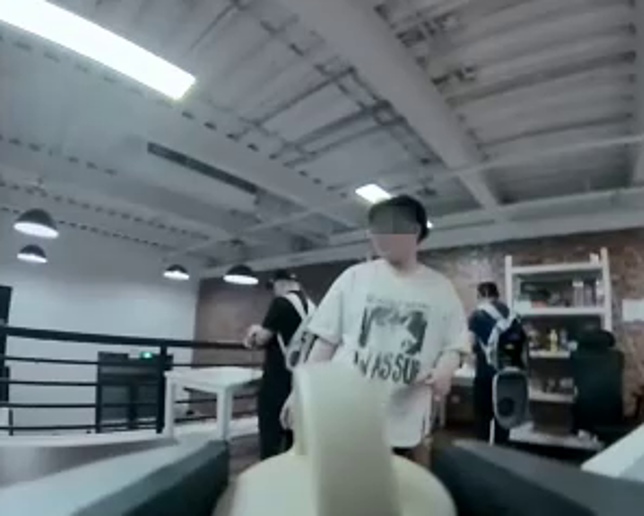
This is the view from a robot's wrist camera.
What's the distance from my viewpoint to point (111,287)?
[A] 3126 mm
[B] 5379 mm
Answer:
B
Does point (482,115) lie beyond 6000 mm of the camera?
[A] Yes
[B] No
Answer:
B
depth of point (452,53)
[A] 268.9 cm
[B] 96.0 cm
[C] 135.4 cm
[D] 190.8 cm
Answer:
D
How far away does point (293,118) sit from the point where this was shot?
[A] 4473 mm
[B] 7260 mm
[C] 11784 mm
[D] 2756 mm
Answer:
D
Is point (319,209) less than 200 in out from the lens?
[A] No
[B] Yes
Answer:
B
